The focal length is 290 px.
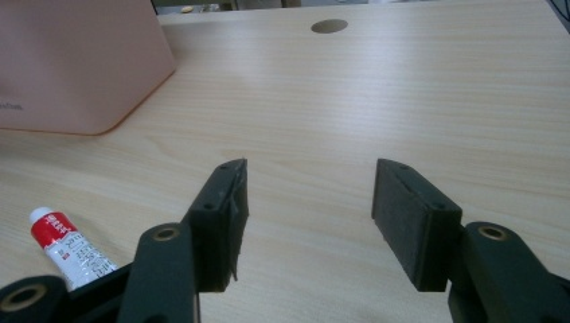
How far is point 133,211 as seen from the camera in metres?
0.201

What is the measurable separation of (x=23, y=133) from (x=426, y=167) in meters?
0.396

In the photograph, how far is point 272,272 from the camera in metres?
0.152

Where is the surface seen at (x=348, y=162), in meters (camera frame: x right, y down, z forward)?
(0.043, 0.000, 0.195)

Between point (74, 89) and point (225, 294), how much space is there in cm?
22.0

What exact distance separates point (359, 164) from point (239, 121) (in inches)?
4.38

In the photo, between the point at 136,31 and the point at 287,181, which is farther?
the point at 136,31

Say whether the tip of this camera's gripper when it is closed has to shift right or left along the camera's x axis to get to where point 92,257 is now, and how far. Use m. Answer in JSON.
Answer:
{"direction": "left", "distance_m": 0.116}

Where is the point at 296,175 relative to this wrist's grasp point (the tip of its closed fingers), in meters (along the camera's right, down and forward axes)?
(-0.001, 0.001, 0.083)

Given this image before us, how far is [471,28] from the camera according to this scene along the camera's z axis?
0.292 meters

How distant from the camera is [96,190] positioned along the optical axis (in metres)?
0.225

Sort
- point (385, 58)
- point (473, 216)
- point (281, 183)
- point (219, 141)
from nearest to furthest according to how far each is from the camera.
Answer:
point (473, 216) → point (281, 183) → point (219, 141) → point (385, 58)

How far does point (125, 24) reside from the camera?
275mm

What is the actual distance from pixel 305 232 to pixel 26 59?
253 millimetres

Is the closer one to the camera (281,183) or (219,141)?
(281,183)

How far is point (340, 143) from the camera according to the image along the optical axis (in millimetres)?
209

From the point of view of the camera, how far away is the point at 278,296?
143mm

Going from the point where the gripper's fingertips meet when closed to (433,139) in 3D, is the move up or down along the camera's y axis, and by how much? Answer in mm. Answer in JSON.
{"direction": "up", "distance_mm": 24}

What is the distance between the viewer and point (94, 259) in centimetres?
16.2

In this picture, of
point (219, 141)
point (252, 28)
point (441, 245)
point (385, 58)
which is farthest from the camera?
point (252, 28)

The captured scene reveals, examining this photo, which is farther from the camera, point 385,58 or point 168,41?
point 168,41

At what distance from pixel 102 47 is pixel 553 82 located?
365 millimetres

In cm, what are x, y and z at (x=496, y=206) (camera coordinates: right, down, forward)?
(11.3, 2.4, 15.4)

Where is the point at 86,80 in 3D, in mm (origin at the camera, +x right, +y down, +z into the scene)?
(-171, -71, 251)

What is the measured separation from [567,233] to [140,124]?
0.314 m

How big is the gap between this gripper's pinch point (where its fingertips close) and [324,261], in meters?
0.060

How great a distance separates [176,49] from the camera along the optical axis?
1.286 feet
